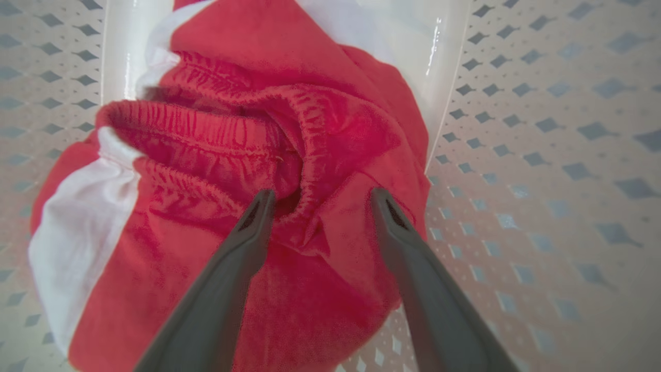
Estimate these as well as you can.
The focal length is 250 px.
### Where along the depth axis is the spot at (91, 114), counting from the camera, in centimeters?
I'd estimate 13.9 cm.

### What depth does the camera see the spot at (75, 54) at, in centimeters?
Roughly 12.3 cm from the viewpoint.

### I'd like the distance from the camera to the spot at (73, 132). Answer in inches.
I'd estimate 5.2 in.

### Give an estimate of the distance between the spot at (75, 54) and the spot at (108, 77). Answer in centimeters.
Roughly 1.8 cm.

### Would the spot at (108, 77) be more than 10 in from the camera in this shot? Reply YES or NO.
NO

